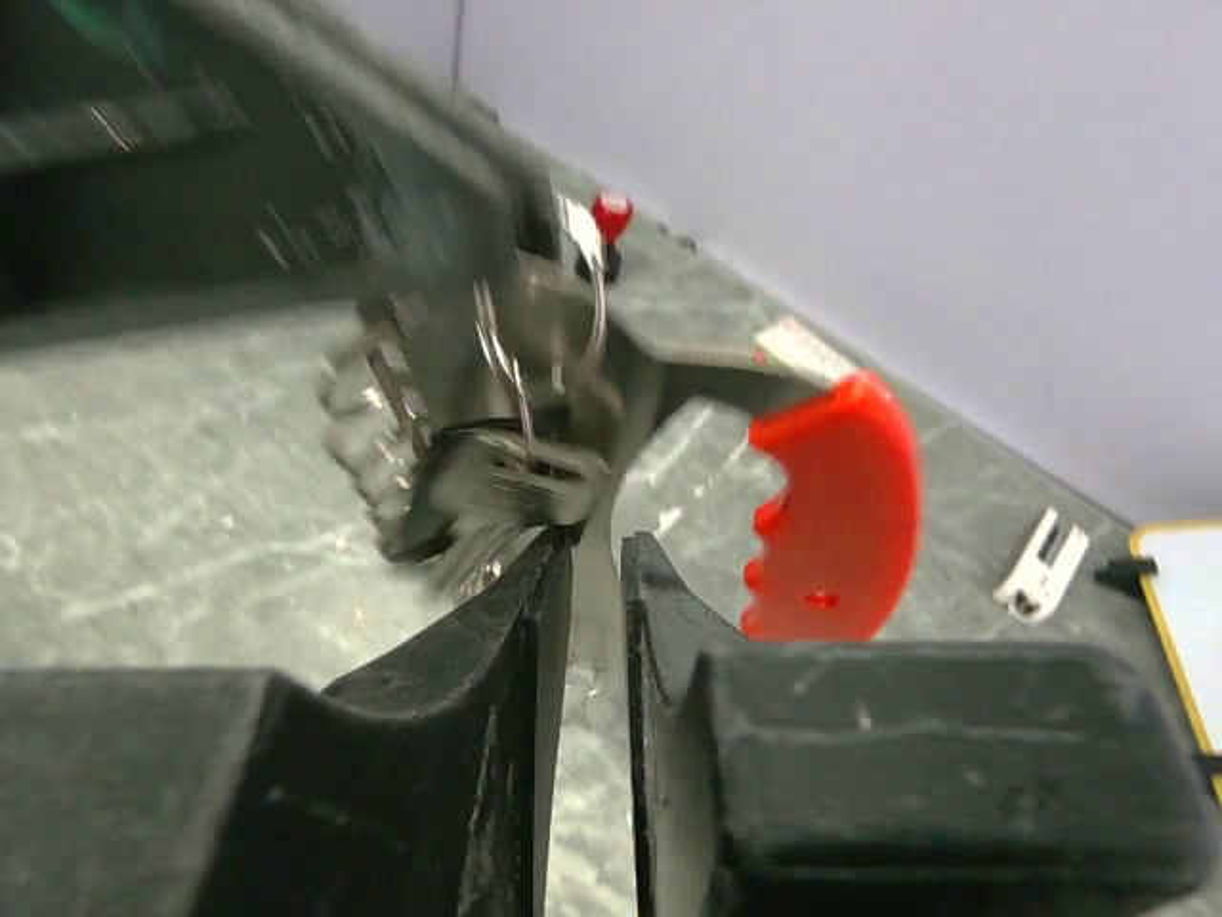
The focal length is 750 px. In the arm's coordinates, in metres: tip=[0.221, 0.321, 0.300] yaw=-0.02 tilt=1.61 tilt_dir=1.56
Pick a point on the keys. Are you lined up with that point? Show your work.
Keys: at (461, 478)
Where the gripper would land if lowered straight down: (498, 874)
Offset right in the image ≈ -0.028 m
Offset up in the image ≈ -0.020 m (as if seen from straight overhead; perspective puts the point's pixel above the landing spot)
Image right, in the arm's axes = (cos(yaw), sin(yaw)) = (cos(-0.02), sin(-0.02)) = (1.000, -0.020)
Image up, in the arm's axes = (-sin(yaw), cos(yaw)) = (0.020, 1.000)
Move = offset right * image right + offset up * image up = -0.028 * (1.000, -0.020) + (-0.020) * (0.020, 1.000) = (-0.028, -0.019) m
Goal = tip + move = (0.221, 0.321) + (-0.028, -0.019) = (0.193, 0.302) m
Length of the move = sqrt((-0.028)^2 + (-0.019)^2) = 0.034 m
Lined up (within 0.02 m)? 0.034 >= 0.02, so no
